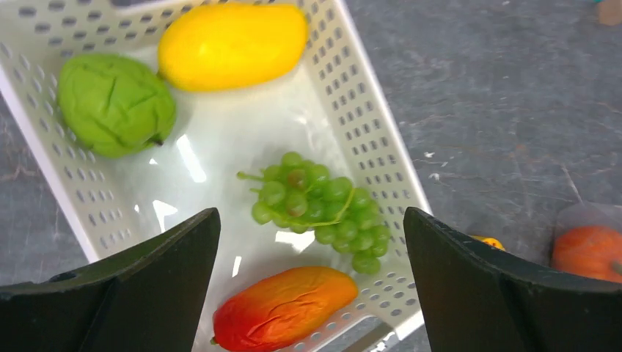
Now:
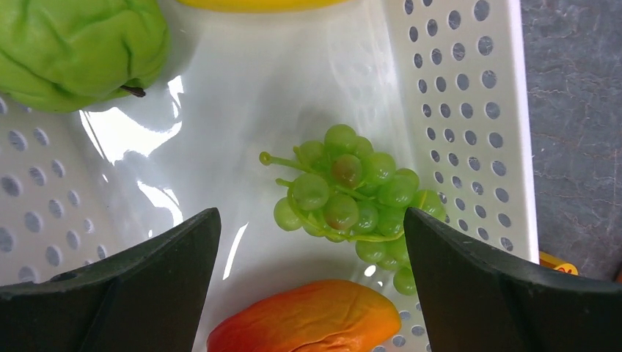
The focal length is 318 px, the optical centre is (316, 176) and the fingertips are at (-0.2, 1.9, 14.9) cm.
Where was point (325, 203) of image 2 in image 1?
[283, 198]
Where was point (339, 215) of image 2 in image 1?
[293, 205]
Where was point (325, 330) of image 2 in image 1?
[297, 292]
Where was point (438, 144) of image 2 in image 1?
[361, 157]
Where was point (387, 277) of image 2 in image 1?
[348, 262]
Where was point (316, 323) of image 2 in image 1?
[290, 288]
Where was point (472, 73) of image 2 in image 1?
[362, 105]
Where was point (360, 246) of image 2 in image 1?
[317, 232]
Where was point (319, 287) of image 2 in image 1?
[293, 269]
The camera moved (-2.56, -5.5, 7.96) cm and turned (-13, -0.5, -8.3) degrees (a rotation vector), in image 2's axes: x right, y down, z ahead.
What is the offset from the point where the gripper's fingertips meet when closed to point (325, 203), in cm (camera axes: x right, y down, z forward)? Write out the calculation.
Match in image 1: (283, 198)
Lens distortion: small
Corrected for the turn = (283, 198) rotated by (13, 0.5, 8.3) degrees = (288, 121)
Shift in y = 121 - 203 = -82 px
Pixels from centre = 121 - 176 = -55 px
Depth = (focal length * move down - pixels from centre * move ahead) / shift = (318 * (-5.5) - (-55) * 7.96) / (-82) = (-1749 - (-437.8)) / (-82) = -1311.2 / (-82) = 16.0 cm
Right of the camera = (x - centre x) * depth / focal length = (325 - 316) * 16.0 / 318 = 0.5 cm
Down from the camera = (y - centre y) * depth / focal length = (203 - 176) * 16.0 / 318 = 1.4 cm
From the fingertips = (right, down, depth) - fingertips = (0.5, 1.4, 16.0) - (-0.2, 1.9, 14.9) = (0.7, -0.5, 1.1) cm
Would the fingertips close on that exact spot? maybe
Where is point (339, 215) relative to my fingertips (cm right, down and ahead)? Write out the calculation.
Match in image 1: (293, 205)
Lens distortion: small
Corrected for the turn = (293, 205) rotated by (13, 0.5, 8.3) degrees = (297, 129)
Shift in y = 129 - 215 = -86 px
Pixels from centre = 129 - 176 = -47 px
Depth = (focal length * move down - pixels from centre * move ahead) / shift = (318 * (-5.5) - (-47) * 7.96) / (-86) = (-1749 - (-374.12)) / (-86) = -1374.88 / (-86) = 16.0 cm
Right of the camera = (x - centre x) * depth / focal length = (339 - 316) * 16.0 / 318 = 1.2 cm
Down from the camera = (y - centre y) * depth / focal length = (215 - 176) * 16.0 / 318 = 2.0 cm
From the fingertips = (right, down, depth) - fingertips = (1.2, 2.0, 16.0) - (-0.2, 1.9, 14.9) = (1.4, 0.1, 1.1) cm
Would the fingertips close on that exact spot? maybe
